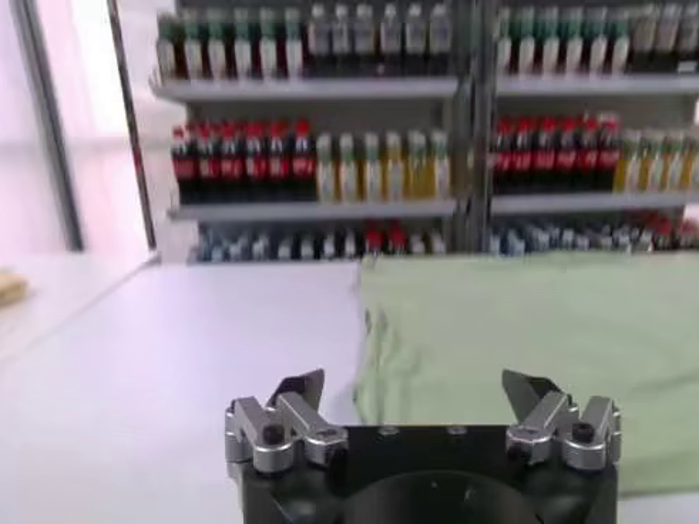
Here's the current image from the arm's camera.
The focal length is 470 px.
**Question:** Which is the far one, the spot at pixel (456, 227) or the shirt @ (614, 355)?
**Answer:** The spot at pixel (456, 227)

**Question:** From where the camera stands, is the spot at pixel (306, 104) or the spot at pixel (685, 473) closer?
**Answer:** The spot at pixel (685, 473)

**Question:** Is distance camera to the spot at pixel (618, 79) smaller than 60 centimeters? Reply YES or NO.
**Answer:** NO

